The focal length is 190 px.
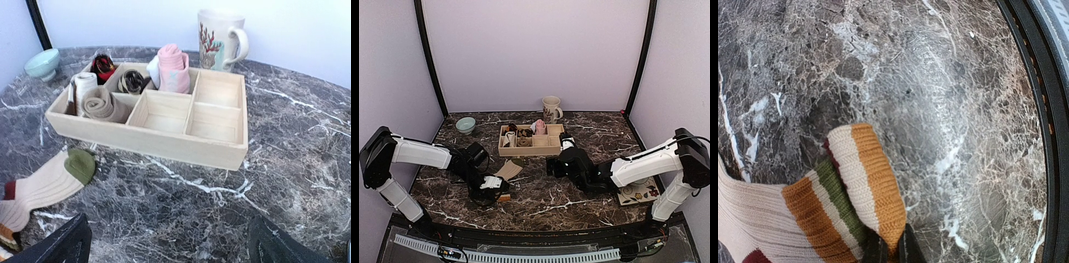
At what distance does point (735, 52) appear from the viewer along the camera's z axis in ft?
0.347

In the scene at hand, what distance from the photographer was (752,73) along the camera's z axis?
105 mm

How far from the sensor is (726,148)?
9.9 centimetres

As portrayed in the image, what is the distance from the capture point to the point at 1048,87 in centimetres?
11.3

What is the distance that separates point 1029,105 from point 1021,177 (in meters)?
0.053

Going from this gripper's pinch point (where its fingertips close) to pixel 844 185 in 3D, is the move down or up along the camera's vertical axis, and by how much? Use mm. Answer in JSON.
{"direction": "up", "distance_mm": 26}

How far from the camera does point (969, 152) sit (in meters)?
0.106

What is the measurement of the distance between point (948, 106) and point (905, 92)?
0.027m

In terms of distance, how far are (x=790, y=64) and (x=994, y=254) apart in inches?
7.56

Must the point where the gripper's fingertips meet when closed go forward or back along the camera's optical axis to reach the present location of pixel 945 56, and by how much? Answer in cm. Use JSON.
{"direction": "forward", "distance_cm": 1.8}

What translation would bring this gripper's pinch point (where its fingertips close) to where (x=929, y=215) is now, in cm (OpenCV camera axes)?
(2.1, -0.5, 0.9)

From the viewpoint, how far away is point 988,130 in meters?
0.108

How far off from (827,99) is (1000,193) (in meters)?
0.125

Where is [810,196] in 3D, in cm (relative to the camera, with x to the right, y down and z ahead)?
(-4.3, 3.6, 9.3)

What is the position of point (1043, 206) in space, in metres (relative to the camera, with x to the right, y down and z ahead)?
(0.121, 0.058, 0.105)

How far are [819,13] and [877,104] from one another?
82 millimetres

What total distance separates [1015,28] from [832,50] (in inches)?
5.81

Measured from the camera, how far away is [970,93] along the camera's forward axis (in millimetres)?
109

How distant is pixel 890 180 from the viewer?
0.086 meters

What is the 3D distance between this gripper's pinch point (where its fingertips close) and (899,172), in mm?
34

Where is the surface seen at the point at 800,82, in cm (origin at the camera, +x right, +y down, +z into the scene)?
(-5.5, -3.1, 10.6)

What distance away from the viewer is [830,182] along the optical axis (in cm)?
9.4
